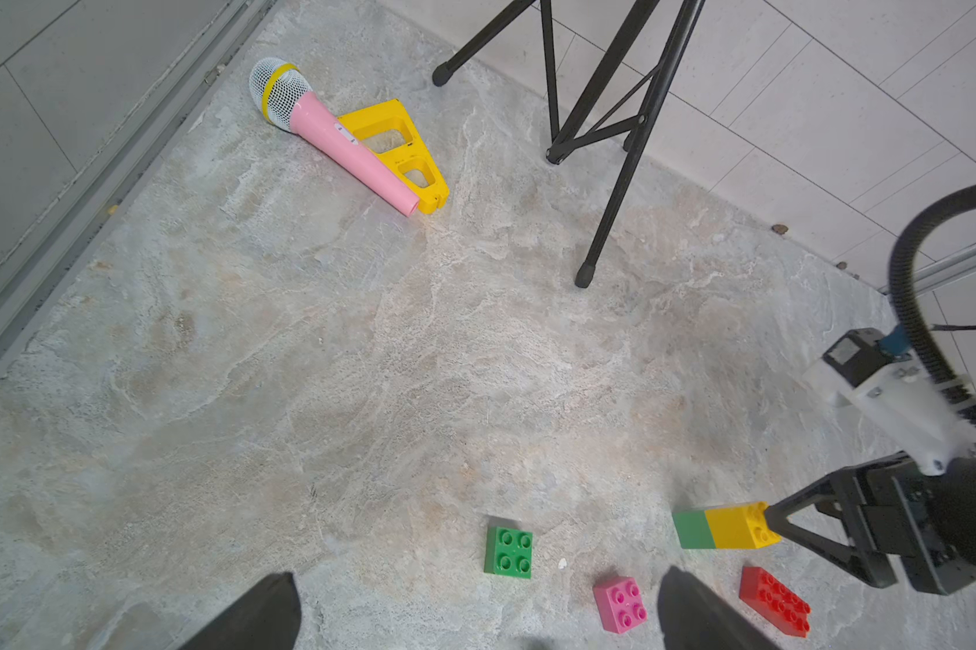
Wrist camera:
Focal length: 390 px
Work out where to send the fingers, relative to themselves, to reach the pink brick at (617, 593). In cm, please. Return JSON. Use signs: + is right and up and forward.
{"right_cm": 11.2, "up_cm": -20.5, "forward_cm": 13.9}

Advance the TCP 7 centimetres along its approach direction: would it remain short of the green brick at (508, 559)? Return JSON.
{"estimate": true}

what's the forward distance to the yellow lego brick at (737, 523) from the fingertips along the approach axis
In cm, please. Return JSON.
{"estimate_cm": 18.4}

To center the gripper on the yellow lego brick at (737, 523), go left or right? Return JSON.
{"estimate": "right"}

